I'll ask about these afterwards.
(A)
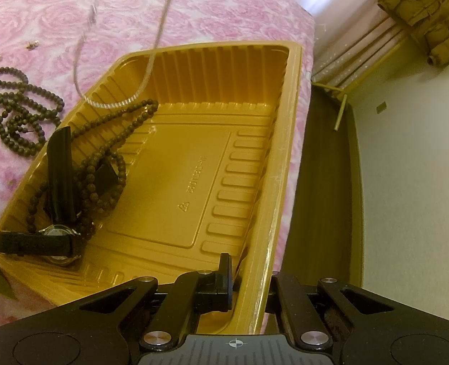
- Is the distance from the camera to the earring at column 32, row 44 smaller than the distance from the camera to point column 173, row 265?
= no
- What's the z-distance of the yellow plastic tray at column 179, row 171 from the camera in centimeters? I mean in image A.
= 24.1
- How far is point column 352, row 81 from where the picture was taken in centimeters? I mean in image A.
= 167.3
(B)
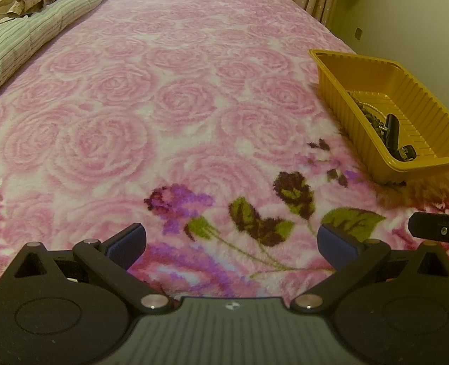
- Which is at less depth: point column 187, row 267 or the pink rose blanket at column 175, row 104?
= point column 187, row 267
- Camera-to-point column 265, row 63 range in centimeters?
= 45.9
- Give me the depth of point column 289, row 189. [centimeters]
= 26.3
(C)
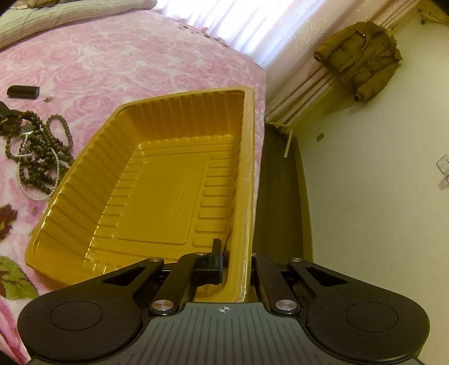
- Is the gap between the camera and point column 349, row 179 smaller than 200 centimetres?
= yes
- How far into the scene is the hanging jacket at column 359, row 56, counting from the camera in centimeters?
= 110.7
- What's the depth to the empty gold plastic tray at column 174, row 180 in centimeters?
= 22.6
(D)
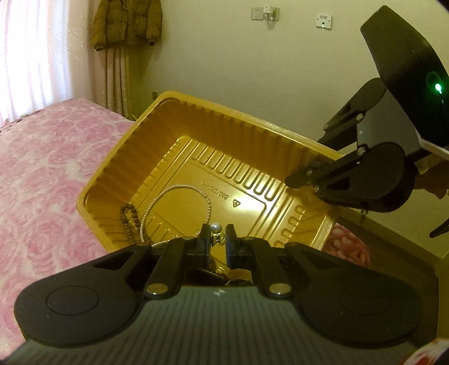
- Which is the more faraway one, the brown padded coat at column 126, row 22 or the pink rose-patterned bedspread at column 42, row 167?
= brown padded coat
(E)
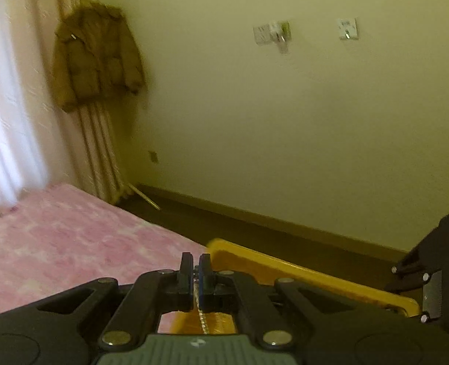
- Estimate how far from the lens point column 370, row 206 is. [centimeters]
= 116.4
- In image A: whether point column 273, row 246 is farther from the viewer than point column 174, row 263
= no
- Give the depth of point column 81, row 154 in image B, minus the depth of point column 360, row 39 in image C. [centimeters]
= -77.9
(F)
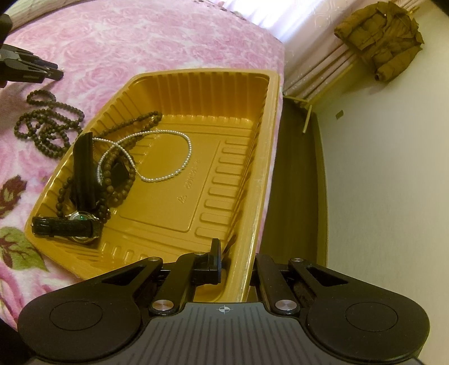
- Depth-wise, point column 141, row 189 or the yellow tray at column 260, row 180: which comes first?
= yellow tray at column 260, row 180
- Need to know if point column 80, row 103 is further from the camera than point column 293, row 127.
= no
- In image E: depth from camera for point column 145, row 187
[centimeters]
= 215.6
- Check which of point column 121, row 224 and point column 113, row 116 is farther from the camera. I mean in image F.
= point column 113, row 116
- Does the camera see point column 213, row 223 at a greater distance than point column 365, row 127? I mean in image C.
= no
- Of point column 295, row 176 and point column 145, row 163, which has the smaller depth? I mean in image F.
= point column 145, row 163
